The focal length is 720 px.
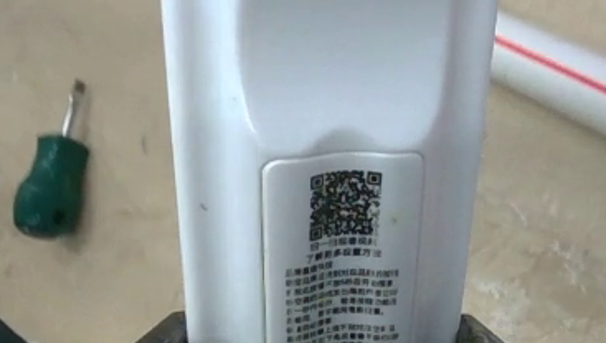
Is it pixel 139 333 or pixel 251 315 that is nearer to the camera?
pixel 251 315

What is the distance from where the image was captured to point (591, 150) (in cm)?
26.2

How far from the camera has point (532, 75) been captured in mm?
259

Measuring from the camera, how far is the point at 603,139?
261 millimetres

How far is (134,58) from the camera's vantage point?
0.426 m

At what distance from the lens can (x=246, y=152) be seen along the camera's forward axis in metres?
0.102

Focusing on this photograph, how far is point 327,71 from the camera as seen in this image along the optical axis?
98 millimetres

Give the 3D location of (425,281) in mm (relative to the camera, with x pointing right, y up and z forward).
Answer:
(19, -17, 112)

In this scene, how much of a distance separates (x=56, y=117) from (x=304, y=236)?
0.389 m

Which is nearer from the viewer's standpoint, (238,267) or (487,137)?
(238,267)

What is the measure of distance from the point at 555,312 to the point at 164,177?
8.68 inches

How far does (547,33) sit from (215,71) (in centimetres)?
19.5

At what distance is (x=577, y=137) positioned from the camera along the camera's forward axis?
267 millimetres

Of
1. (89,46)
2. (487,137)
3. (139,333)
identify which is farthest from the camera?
(89,46)

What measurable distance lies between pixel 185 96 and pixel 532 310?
20.2 centimetres

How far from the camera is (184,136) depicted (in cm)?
10.6

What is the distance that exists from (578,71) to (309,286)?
17.4 cm

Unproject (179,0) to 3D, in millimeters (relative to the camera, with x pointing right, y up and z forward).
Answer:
(-17, 23, 99)

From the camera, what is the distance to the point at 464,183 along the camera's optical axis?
108 mm

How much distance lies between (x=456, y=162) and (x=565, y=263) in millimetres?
176

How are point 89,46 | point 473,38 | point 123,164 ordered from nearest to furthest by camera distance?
point 473,38 → point 123,164 → point 89,46

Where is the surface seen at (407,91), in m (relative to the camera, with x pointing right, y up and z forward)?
(0.014, 0.011, 0.100)
